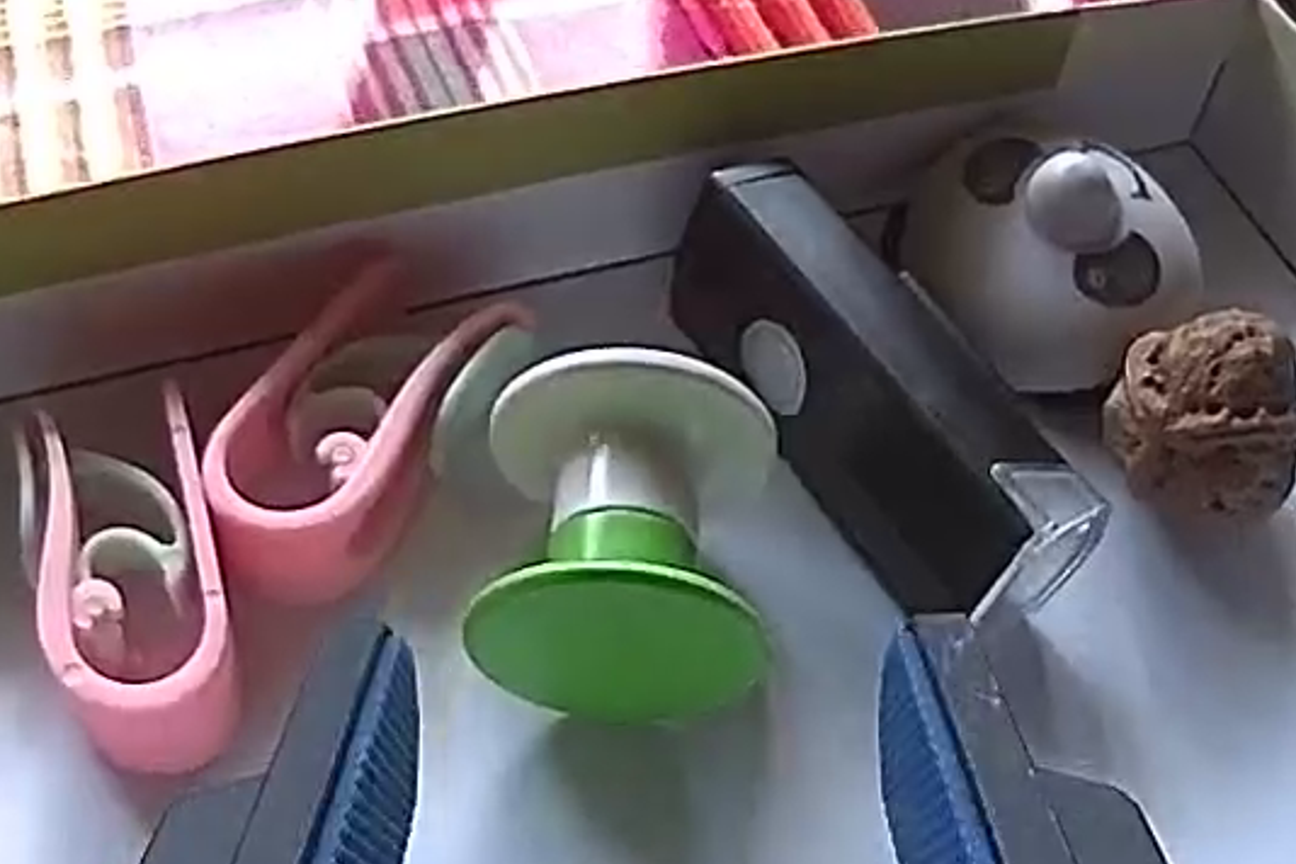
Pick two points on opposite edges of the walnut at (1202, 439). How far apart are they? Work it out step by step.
Physical span ≈ 2.6 cm
Edge pixels: (1193, 515), (1218, 310)
Span in the image = √((1218 - 1193)² + (515 - 310)²) = 207 px
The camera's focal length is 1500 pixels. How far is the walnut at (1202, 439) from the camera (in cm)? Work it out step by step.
Depth = focal length · physical span / span in the image = 1500 · 2.6 / 207 = 18.8 cm
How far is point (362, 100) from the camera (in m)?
0.238
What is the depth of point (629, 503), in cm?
16.2
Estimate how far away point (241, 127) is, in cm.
23.2
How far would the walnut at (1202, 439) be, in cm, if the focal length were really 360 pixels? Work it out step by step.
Depth = focal length · physical span / span in the image = 360 · 2.6 / 207 = 4.5 cm
